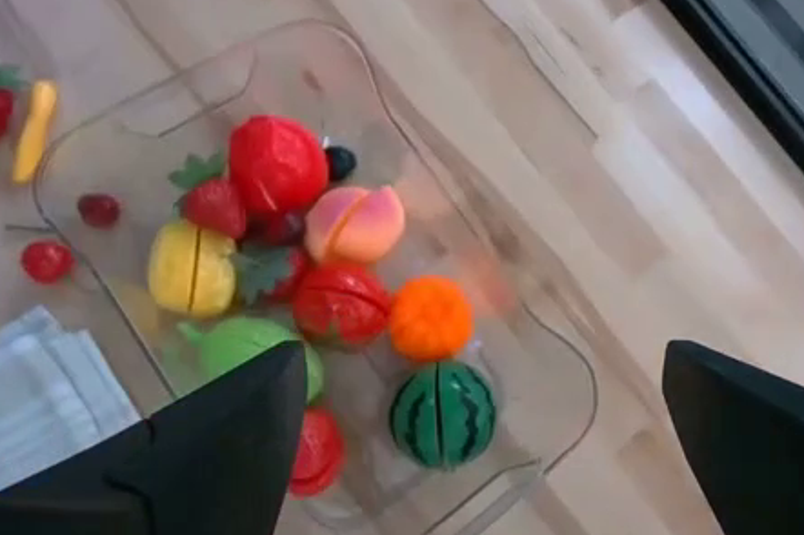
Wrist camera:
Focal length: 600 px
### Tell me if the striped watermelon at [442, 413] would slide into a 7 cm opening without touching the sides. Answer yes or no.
yes

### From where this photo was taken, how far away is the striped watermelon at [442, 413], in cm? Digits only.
31.5

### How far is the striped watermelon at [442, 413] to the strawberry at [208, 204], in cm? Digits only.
17.1

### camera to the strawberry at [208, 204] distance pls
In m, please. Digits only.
0.324

